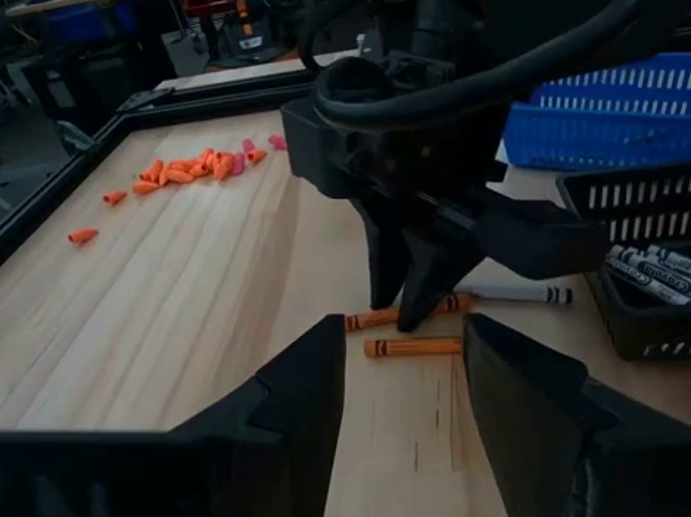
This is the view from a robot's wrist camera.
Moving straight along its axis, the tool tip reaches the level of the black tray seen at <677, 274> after one hundred forty-nine millimetres.
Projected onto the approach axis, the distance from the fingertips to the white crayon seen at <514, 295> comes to one hundred sixty-five millimetres.
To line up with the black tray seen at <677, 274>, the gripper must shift right.
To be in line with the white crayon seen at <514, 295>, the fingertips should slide seventy-six millimetres to the right.
